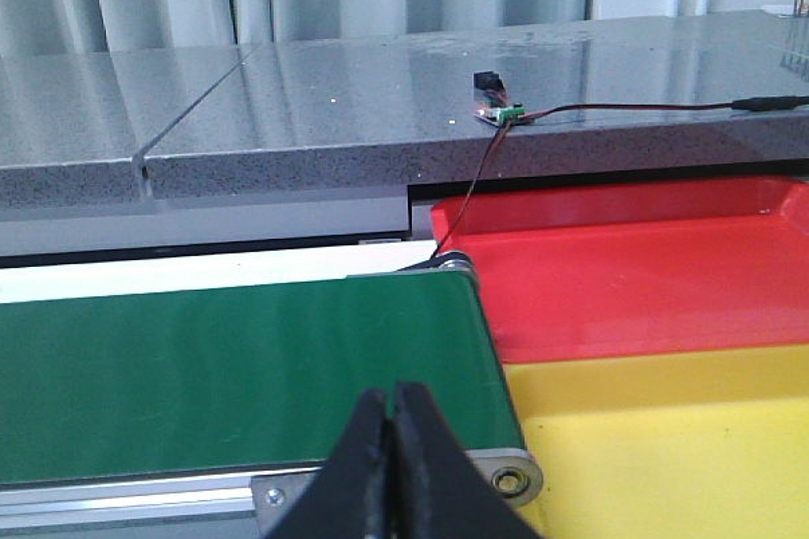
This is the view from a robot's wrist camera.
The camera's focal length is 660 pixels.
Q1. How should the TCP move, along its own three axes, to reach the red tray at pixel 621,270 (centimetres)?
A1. Right: 18.1 cm, down: 12.2 cm, forward: 39.2 cm.

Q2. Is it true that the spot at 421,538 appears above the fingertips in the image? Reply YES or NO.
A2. NO.

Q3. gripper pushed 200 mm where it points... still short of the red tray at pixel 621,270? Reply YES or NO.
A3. YES.

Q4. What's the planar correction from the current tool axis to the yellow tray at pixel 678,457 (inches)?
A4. Right: 5.7 in, down: 5.7 in.

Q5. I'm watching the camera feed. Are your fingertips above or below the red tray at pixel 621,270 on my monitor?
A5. Below.

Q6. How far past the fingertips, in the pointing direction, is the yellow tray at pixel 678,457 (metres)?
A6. 0.188 m.

